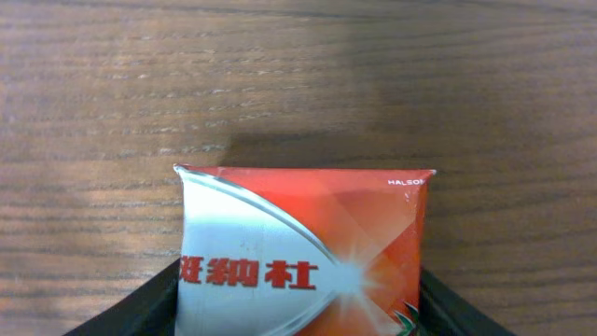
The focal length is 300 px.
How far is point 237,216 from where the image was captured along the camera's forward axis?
75mm

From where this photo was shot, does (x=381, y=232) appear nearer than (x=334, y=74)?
Yes

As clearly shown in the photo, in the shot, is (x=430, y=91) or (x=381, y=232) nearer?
(x=381, y=232)

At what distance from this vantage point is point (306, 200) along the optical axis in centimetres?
7.5

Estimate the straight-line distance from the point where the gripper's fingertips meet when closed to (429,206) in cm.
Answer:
5.6

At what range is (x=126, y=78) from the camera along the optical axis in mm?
121

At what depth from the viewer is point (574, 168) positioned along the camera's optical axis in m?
0.11

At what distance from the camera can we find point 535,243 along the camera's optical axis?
0.11 metres

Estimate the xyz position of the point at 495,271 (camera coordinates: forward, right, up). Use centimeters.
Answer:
(10.7, 7.1, -3.7)

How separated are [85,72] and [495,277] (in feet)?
0.58

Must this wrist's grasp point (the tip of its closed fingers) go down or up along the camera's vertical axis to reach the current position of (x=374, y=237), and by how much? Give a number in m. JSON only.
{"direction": "up", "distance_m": 0.018}

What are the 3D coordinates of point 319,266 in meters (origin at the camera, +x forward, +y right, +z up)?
(0.071, 0.006, -0.024)

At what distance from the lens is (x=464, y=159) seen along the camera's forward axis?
11.5 cm

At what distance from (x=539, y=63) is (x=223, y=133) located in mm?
130

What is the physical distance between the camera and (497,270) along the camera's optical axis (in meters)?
0.11

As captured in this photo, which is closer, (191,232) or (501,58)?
(191,232)

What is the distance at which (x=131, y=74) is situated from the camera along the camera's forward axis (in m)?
0.12

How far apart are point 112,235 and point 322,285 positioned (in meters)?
0.08

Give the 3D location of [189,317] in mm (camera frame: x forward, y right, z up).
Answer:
(70, -25, -35)

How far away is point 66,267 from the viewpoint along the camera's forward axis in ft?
0.36

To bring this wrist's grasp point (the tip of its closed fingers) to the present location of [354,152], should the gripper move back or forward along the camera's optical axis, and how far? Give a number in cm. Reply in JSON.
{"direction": "forward", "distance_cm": 2.1}

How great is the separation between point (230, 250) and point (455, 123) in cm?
9.7

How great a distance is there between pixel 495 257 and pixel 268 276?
0.285 feet

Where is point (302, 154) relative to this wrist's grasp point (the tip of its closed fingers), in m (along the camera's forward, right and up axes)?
(0.021, 0.003, 0.039)

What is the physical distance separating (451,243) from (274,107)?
0.272 feet
